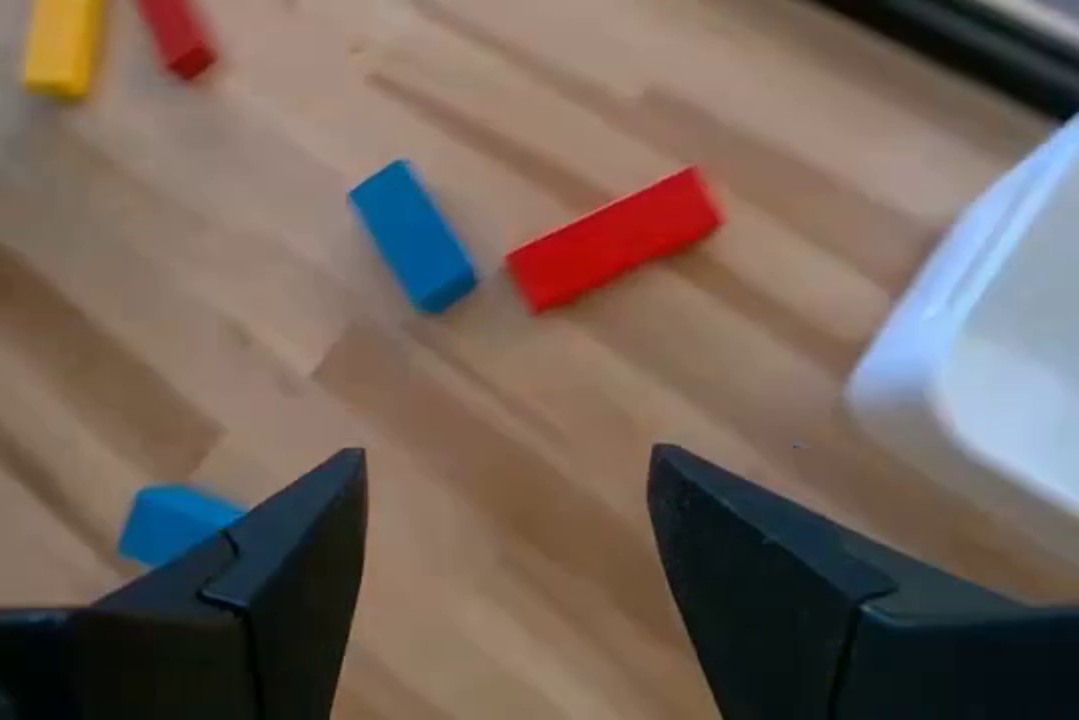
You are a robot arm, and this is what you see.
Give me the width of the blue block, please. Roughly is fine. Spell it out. Three centimetres.
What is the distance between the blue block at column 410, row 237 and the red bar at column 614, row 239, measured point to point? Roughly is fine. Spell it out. Nine centimetres.
